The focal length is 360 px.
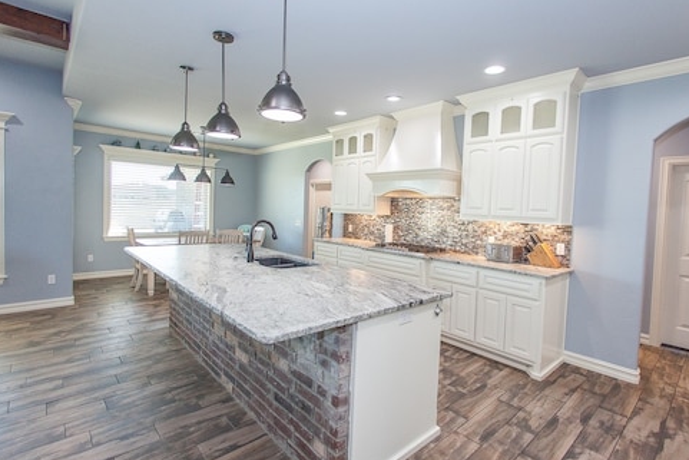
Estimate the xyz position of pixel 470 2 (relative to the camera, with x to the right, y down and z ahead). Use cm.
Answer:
(72, -130, 201)

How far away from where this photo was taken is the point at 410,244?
4745 mm

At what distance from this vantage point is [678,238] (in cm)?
359

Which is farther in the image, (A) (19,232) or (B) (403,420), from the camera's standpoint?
(A) (19,232)

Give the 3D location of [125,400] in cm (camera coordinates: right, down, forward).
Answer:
(-150, 117, 261)

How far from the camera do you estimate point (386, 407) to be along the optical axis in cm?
192

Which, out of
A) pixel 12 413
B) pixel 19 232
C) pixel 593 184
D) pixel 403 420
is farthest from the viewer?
pixel 19 232

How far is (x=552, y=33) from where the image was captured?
2314mm

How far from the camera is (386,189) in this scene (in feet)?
14.9

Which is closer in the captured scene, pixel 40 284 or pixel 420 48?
pixel 420 48

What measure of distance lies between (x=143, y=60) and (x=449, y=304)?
359cm

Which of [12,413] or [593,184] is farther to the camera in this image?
[593,184]

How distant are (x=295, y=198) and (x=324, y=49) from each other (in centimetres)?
431

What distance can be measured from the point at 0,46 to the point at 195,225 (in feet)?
13.7

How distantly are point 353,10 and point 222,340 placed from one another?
2.47 m

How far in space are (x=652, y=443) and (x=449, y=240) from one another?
8.34 ft

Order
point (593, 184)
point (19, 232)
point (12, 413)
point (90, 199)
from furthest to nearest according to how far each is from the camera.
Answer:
point (90, 199) → point (19, 232) → point (593, 184) → point (12, 413)

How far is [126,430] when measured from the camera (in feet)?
7.50

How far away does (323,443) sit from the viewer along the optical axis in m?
1.83

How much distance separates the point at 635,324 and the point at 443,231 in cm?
204

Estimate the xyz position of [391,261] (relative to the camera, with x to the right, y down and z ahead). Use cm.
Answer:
(56, 35, 420)

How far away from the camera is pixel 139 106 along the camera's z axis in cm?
476

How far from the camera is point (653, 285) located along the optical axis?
372 cm
